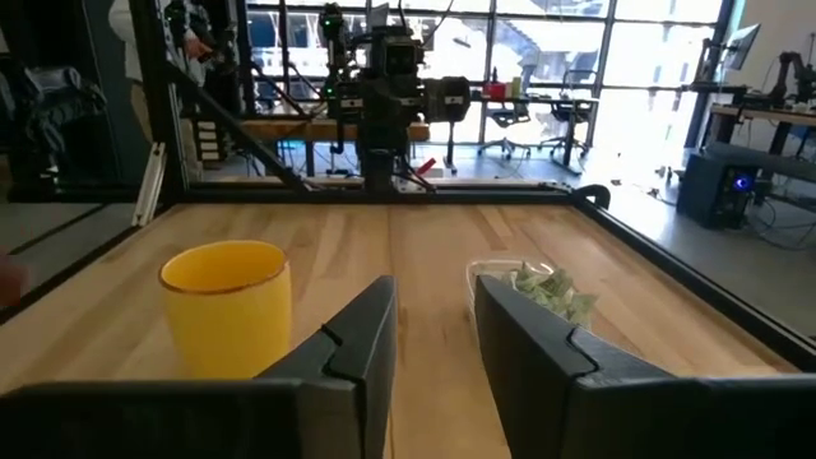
**The cup: left or right of the hand? Tell me briefly.**
Left, as far as I can tell.

**Looking at this wrist-camera photo, should the end effector go up or down to be pointed right at the cup? Tell me briefly.**
Nudge it down.

